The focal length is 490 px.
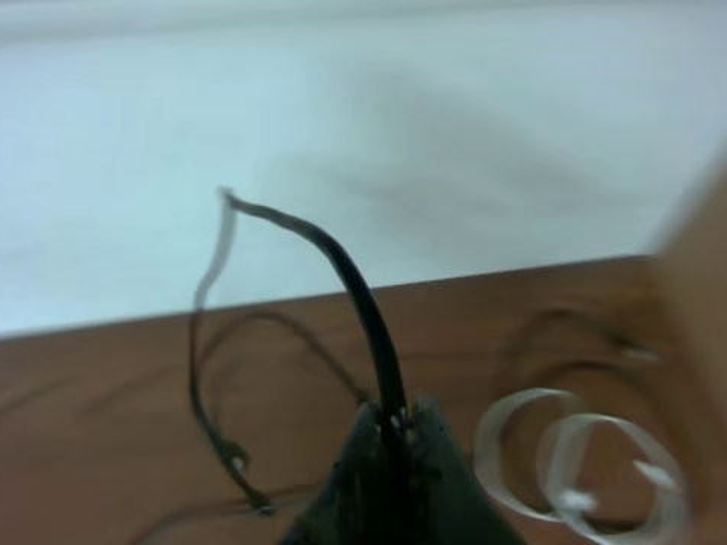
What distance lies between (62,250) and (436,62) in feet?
1.34

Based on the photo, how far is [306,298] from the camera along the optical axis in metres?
0.60

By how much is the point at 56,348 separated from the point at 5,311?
0.07 meters

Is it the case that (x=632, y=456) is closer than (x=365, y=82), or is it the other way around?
(x=365, y=82)

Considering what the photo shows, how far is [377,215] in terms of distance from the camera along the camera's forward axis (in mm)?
498

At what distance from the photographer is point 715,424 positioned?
50.1 cm

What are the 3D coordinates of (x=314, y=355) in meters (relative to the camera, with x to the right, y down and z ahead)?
(-0.055, 0.093, 0.562)

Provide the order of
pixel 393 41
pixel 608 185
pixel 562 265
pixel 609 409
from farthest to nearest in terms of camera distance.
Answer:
pixel 562 265 > pixel 609 409 > pixel 608 185 > pixel 393 41

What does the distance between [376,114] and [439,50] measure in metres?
0.07

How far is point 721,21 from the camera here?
1.096 ft

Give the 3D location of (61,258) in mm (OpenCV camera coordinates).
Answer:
(-310, -15, 517)

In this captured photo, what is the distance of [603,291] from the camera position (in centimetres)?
58.6

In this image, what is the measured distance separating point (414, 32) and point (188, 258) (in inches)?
13.21

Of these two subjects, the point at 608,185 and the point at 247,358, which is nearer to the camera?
the point at 608,185

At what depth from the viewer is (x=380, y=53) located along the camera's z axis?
0.34 metres

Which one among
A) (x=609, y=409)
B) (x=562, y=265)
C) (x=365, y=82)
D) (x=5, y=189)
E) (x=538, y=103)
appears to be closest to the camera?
(x=365, y=82)

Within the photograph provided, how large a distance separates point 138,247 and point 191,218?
0.08 metres

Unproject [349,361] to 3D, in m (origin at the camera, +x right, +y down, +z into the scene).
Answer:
(-0.016, 0.100, 0.556)

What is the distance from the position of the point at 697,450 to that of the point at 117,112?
617 mm

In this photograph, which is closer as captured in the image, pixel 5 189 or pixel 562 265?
pixel 5 189

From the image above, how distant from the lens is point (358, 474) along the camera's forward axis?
0.07 m

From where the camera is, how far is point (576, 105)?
15.38 inches

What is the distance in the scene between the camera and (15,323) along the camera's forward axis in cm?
58.8
